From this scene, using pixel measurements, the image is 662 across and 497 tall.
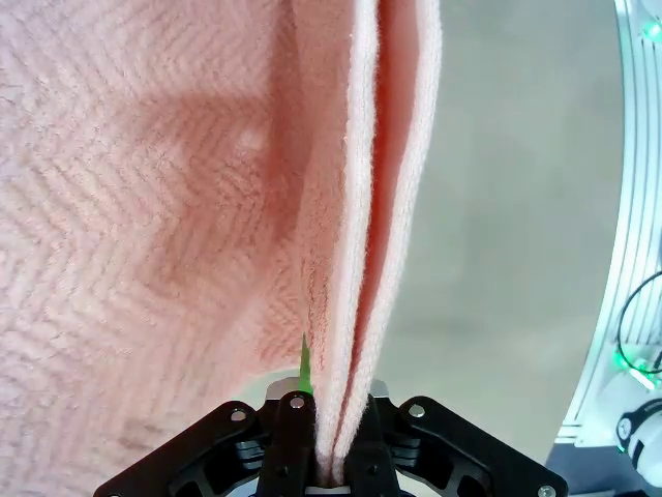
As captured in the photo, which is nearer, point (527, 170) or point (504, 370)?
point (527, 170)

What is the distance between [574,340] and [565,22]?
0.450 metres

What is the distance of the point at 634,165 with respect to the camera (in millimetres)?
504

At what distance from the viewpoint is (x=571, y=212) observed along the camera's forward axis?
0.423 meters

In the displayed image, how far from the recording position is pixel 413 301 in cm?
49.1

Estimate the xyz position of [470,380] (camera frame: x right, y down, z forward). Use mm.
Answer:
(200, 181, 493)

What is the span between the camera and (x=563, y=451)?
1485 mm

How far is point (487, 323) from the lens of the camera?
474mm

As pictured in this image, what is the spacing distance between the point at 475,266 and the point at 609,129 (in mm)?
275

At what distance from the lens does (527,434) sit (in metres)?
0.488

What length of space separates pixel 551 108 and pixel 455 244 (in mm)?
227

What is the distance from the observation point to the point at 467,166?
44.4 centimetres

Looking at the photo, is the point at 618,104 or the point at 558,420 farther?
the point at 558,420

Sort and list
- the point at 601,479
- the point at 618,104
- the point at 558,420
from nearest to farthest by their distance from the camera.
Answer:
the point at 618,104 < the point at 558,420 < the point at 601,479

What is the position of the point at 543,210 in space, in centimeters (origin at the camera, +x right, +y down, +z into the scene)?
(27.7, -5.7, 43.2)

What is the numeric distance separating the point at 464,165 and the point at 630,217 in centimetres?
38.5

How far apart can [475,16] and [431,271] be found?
0.352 m

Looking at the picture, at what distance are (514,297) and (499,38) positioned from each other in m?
0.347

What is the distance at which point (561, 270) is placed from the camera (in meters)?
0.439

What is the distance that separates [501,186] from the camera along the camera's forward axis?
0.439m

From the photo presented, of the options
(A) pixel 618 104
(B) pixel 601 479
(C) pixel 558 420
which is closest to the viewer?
(A) pixel 618 104

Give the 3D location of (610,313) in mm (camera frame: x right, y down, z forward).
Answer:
(527, 110, 561)

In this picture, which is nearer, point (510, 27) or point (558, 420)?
point (510, 27)
